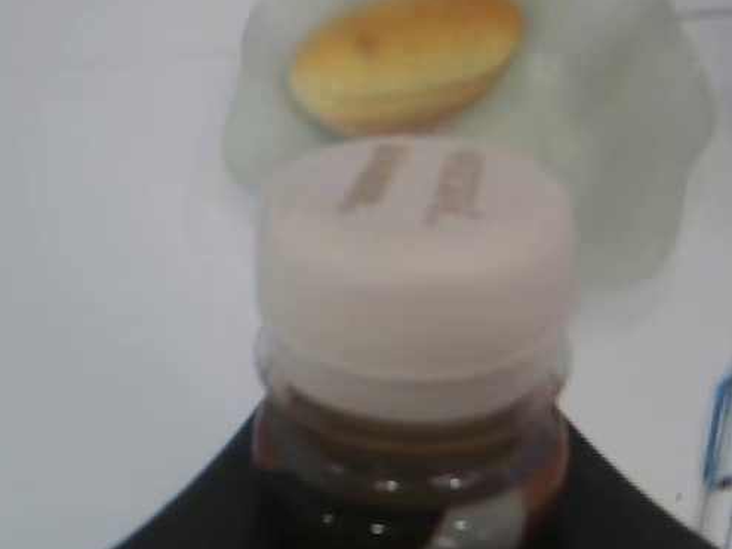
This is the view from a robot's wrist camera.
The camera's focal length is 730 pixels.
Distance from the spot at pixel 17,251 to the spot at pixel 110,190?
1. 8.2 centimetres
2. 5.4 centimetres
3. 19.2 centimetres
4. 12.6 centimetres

2

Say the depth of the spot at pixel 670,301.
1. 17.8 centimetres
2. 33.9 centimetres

2

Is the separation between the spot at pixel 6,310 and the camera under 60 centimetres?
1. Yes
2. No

1

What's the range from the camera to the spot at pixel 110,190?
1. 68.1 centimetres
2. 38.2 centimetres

2

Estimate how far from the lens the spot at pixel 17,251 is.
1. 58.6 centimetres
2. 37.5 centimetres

2

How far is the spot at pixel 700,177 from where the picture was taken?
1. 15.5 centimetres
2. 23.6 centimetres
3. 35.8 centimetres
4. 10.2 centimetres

3

